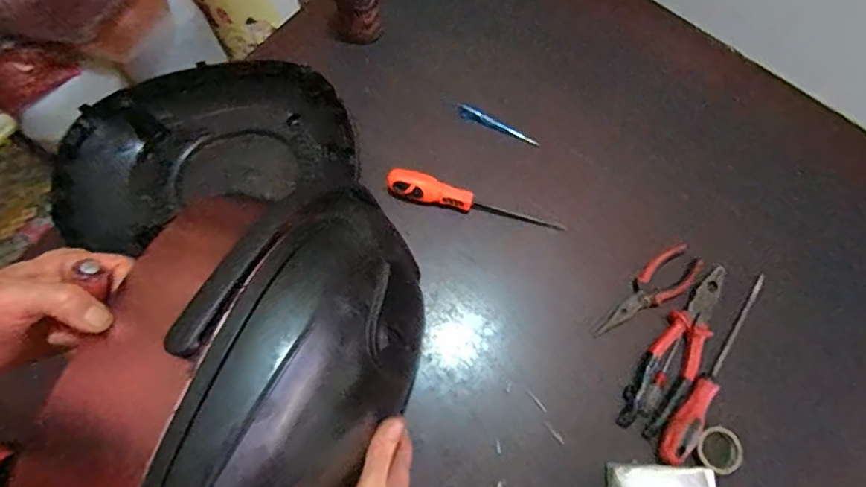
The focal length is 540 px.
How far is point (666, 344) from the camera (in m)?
0.60
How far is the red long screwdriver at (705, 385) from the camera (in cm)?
59.9
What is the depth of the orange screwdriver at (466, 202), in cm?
66.1
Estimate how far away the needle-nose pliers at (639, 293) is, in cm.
63.2
